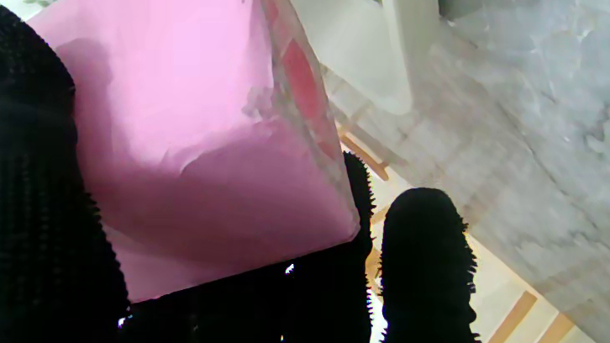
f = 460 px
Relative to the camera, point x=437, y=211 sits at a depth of 117 mm.
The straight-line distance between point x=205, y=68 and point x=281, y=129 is 18 mm.
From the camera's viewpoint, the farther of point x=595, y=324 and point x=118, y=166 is point x=595, y=324.
